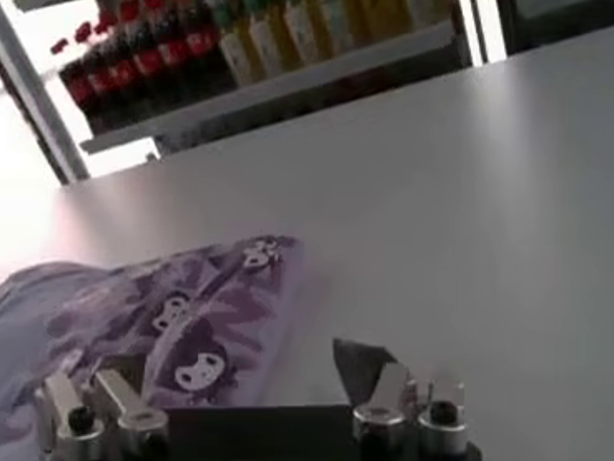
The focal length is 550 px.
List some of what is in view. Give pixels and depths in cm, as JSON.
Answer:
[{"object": "smooth matte table", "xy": [558, 227], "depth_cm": 28.9}]

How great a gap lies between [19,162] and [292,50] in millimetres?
1724

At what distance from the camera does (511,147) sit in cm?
37.3

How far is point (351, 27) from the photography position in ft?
3.394

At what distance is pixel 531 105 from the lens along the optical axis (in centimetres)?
41.3

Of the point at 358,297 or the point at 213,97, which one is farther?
the point at 213,97

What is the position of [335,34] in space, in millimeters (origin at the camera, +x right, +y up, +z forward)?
(49, 364, 1046)

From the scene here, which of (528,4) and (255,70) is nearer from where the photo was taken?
(528,4)

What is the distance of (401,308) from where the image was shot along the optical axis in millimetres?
275

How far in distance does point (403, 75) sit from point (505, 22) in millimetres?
353

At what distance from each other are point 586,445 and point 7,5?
7.349 ft

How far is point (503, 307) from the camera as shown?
255mm

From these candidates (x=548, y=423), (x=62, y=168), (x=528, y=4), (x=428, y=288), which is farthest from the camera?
(x=62, y=168)

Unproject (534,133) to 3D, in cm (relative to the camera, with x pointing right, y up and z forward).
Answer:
(14.4, 6.2, 37.7)

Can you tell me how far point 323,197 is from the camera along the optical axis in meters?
0.408

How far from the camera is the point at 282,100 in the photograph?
1356 mm

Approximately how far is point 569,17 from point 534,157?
833 mm

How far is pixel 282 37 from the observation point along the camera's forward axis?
1079 mm
